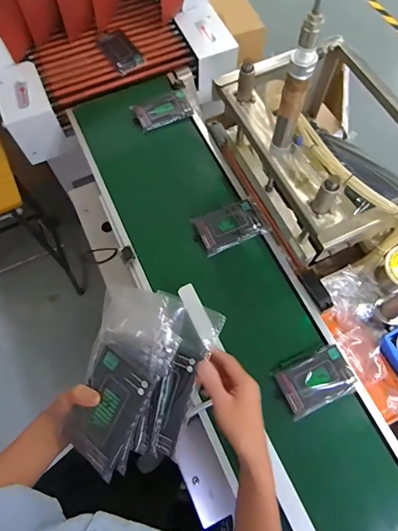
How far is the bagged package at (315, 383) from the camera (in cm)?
68.1
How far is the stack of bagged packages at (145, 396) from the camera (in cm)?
45.6
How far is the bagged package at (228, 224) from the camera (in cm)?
81.0
